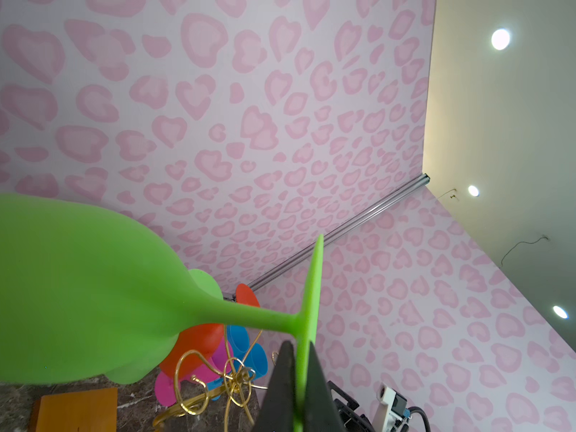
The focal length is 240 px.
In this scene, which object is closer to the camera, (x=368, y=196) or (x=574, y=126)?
(x=368, y=196)

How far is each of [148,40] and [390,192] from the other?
90.0 cm

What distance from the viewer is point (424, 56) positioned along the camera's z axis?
22.82 inches

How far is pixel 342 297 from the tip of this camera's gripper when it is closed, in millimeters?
918

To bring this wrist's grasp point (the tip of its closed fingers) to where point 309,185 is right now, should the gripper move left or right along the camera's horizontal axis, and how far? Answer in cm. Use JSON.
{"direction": "right", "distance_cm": 6.8}

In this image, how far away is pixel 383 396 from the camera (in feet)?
1.520

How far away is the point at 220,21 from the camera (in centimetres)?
37.9

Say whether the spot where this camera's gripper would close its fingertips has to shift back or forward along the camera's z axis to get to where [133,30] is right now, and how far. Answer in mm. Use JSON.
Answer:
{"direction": "forward", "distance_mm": 253}

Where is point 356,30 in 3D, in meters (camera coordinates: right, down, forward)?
(0.135, -0.341, 0.471)

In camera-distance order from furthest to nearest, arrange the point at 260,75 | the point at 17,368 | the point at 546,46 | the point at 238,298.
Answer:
the point at 546,46
the point at 260,75
the point at 238,298
the point at 17,368

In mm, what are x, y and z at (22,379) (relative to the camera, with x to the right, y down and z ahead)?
(-104, 61, 98)

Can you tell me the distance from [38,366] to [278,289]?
1.006m

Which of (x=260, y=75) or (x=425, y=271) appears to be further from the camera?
(x=425, y=271)

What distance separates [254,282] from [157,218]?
1.895 ft

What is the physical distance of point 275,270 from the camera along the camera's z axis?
1.072 metres

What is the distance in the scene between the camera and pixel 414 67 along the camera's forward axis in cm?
59.2

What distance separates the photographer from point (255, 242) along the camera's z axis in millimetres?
865

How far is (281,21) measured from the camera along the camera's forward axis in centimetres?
41.3

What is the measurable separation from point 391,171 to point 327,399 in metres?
0.923

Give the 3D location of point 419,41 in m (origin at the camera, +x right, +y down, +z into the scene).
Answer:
(0.303, -0.374, 0.544)

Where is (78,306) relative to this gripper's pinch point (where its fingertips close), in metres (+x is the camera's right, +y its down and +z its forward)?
(-0.082, -0.019, 0.000)

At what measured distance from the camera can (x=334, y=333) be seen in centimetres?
91.6

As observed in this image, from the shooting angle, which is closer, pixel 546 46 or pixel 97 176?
pixel 97 176

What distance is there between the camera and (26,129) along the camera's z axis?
14.96 inches

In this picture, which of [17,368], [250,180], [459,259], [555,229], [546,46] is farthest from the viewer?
[555,229]

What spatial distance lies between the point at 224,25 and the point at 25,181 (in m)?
0.423

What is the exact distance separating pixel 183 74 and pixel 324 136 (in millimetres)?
356
